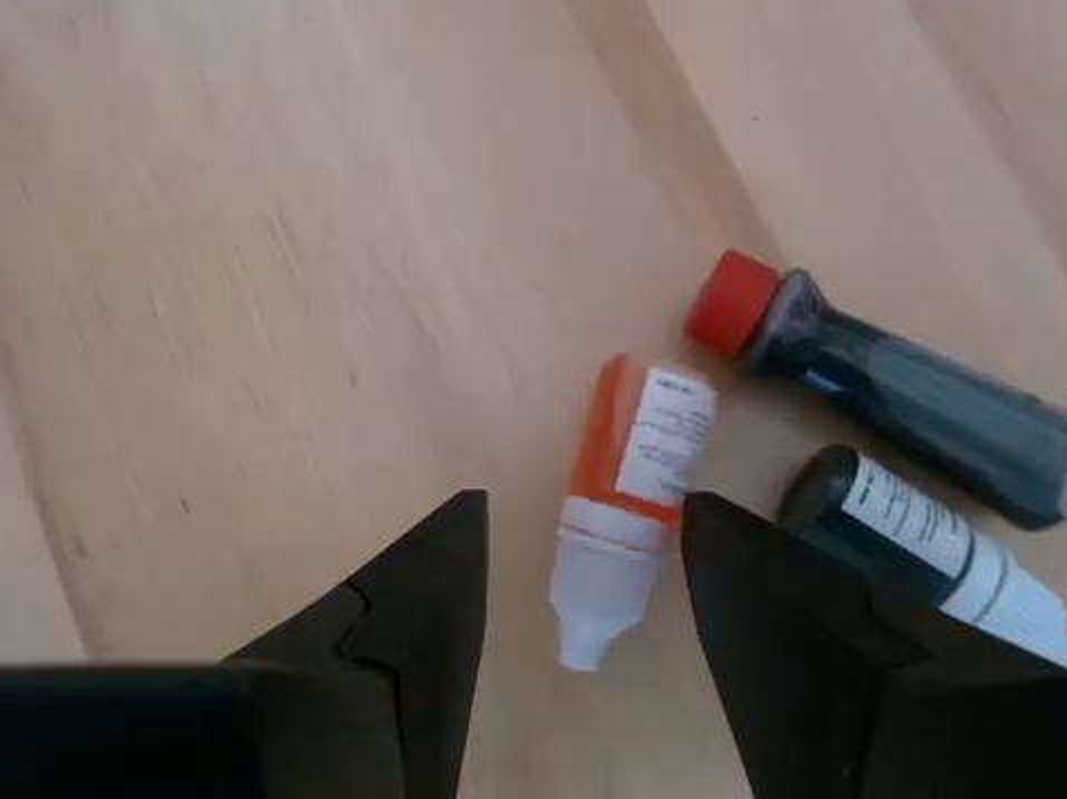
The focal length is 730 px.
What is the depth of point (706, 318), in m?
0.117
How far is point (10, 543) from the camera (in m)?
0.122
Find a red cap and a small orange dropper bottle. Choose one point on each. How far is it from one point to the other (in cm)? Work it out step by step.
Red cap: at (733, 304), depth ≈ 11.4 cm
Small orange dropper bottle: at (626, 498), depth ≈ 10.7 cm
Difference across the image ≈ 3.5 cm
Depth difference = 11.4 - 10.7 = 0.7 cm
Distance = √(difference across the image² + depth difference²) = √(3.5² + 0.7²) = 3.6 cm
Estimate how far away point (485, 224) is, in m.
0.131
